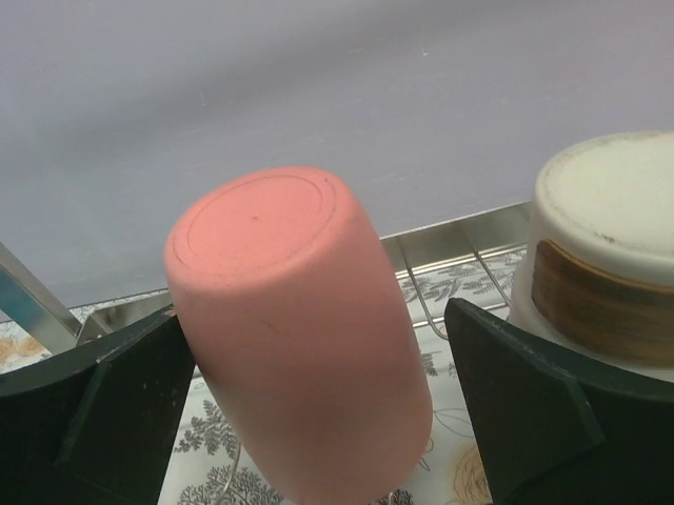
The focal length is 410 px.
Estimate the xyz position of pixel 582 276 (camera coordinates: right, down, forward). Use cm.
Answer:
(6.8, 0.5, 10.9)

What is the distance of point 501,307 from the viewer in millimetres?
257

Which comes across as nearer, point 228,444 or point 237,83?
point 228,444

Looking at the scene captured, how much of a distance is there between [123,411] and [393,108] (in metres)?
0.26

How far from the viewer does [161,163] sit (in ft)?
1.00

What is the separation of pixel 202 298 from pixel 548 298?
100 millimetres

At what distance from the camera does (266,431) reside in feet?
0.38

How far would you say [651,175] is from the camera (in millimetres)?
115

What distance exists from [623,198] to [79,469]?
143mm

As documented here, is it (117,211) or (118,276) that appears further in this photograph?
(118,276)

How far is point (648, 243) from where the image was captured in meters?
0.10

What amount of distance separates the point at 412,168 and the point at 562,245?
214 millimetres

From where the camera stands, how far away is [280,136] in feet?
0.97

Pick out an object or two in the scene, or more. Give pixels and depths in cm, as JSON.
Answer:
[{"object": "upturned pink plastic cup", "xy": [284, 284], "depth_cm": 9.1}, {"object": "cream-and-tan cup", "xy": [606, 253], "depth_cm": 10.3}]

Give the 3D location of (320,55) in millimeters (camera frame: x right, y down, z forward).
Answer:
(-5, -130, 266)

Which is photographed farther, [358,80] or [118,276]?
[118,276]

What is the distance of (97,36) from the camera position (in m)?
0.25

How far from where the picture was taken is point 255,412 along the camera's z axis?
112 mm
